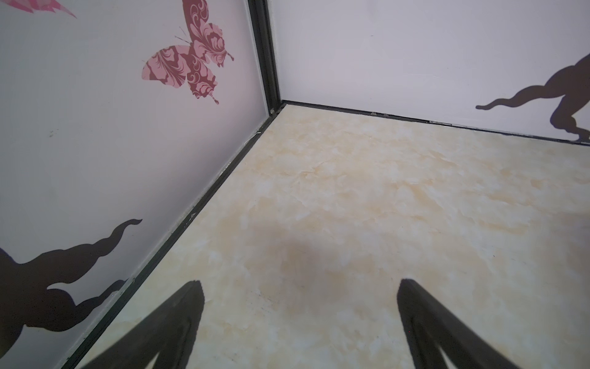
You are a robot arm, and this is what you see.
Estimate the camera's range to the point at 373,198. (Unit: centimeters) 31.8 centimeters
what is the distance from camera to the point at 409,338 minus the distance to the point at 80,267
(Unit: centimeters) -16.5 centimeters
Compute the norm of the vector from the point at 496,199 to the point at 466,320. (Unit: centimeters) 18.3 centimeters
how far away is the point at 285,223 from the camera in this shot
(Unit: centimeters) 30.1 centimeters
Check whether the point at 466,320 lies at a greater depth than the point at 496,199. No
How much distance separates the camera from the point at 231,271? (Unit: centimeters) 26.0 centimeters
